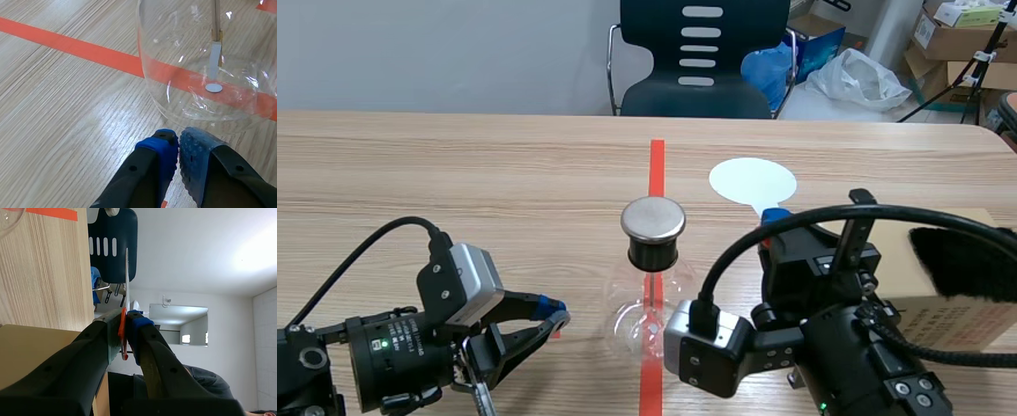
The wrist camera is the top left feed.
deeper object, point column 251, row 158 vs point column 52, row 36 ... point column 52, row 36
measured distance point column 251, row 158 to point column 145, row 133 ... 2.8 inches
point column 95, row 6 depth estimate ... 12.0 inches
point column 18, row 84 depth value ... 10.0 inches
